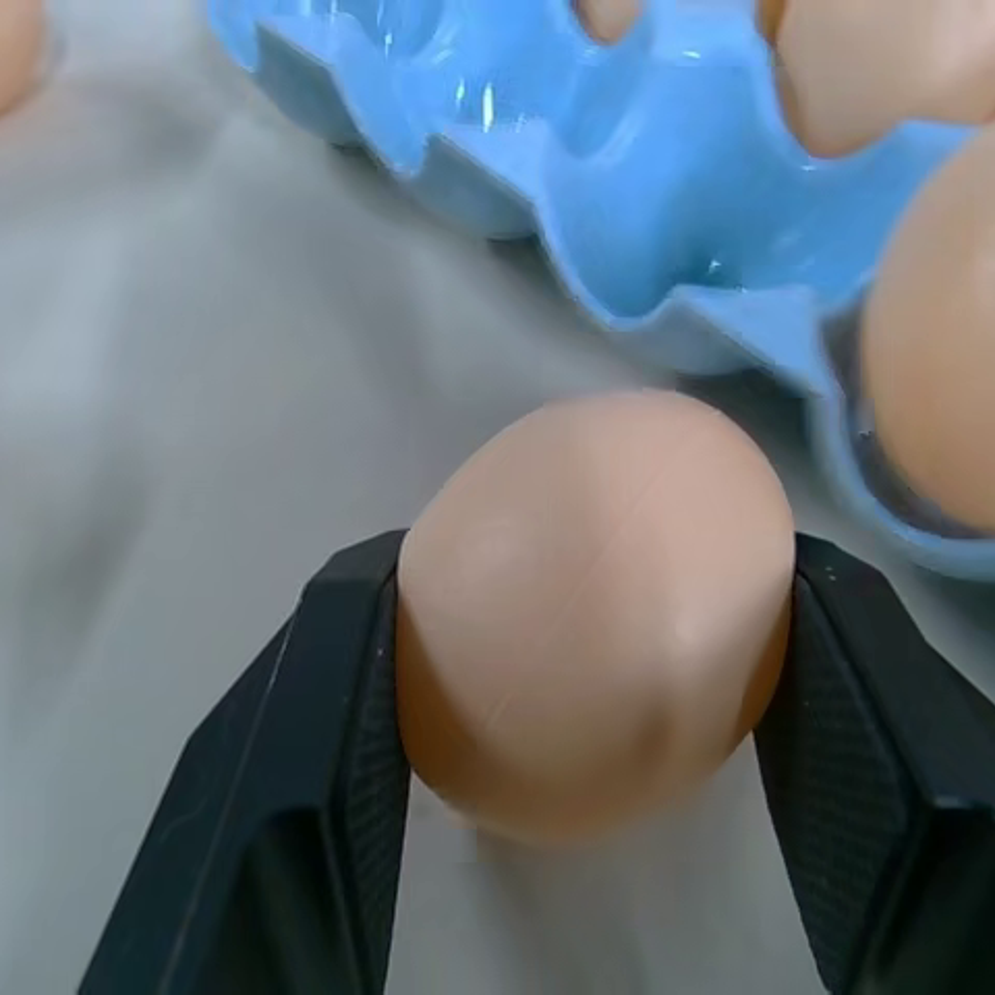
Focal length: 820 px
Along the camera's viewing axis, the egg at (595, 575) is 71 millimeters out.
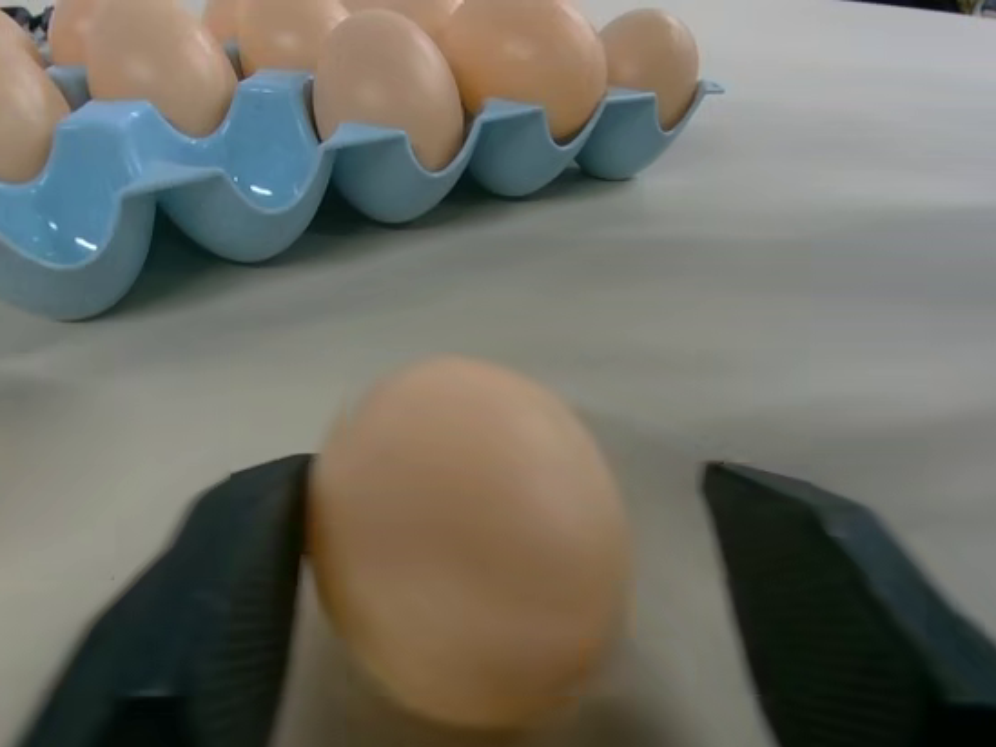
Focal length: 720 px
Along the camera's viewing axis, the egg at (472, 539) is 84 millimeters out.
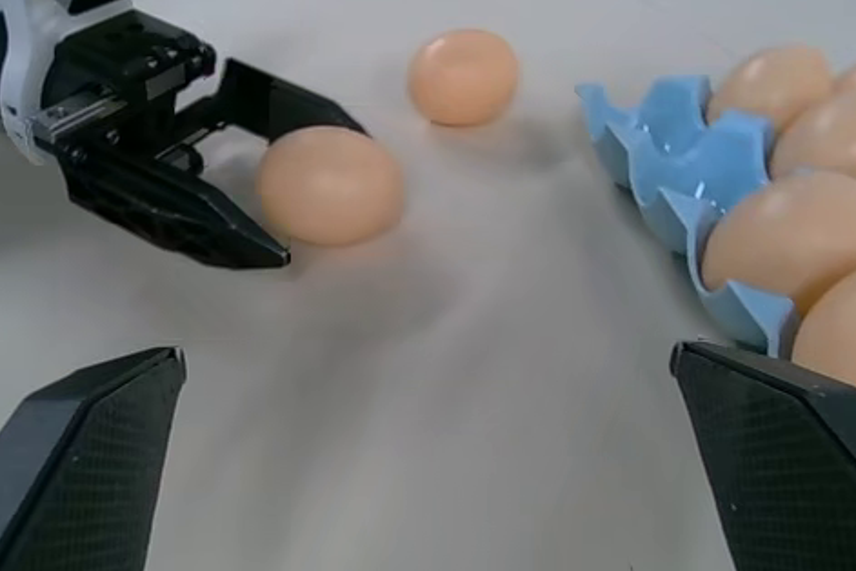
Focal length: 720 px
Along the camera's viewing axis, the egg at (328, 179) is 243 millimeters out.
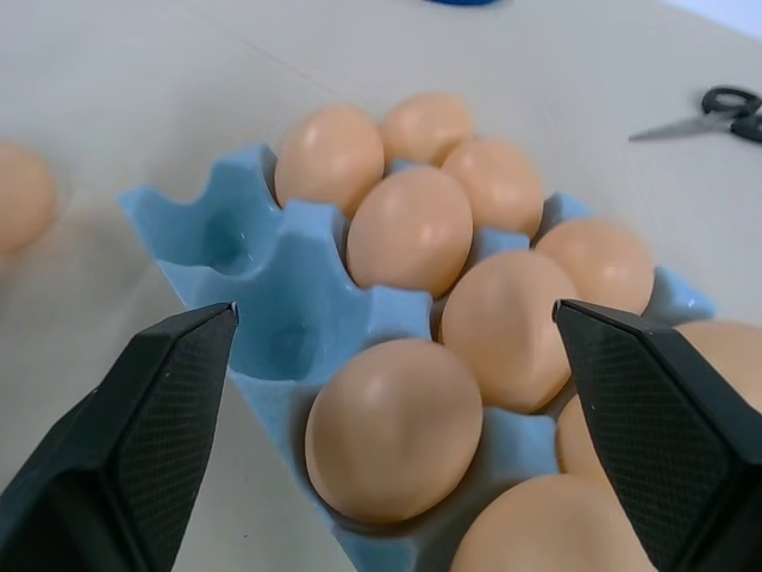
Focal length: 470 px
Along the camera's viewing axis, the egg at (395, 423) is 116 millimeters out.
